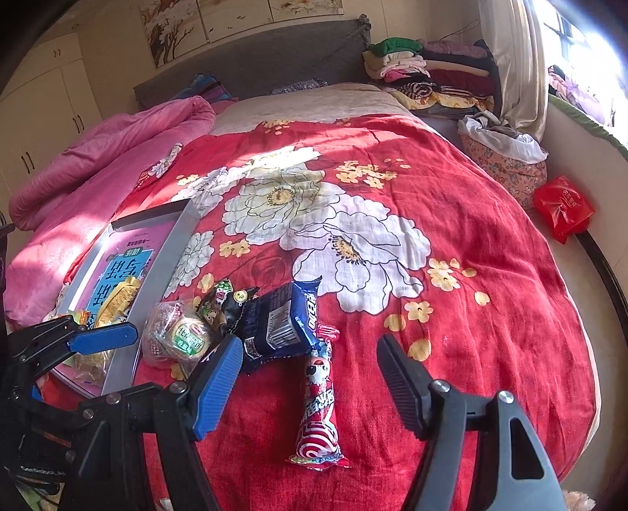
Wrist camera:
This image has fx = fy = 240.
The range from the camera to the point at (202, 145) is 0.567 m.
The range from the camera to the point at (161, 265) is 0.246 m.
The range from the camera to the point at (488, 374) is 0.129 m.
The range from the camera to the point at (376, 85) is 1.231 m.
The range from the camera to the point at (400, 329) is 0.167 m.
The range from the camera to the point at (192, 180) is 0.437 m.
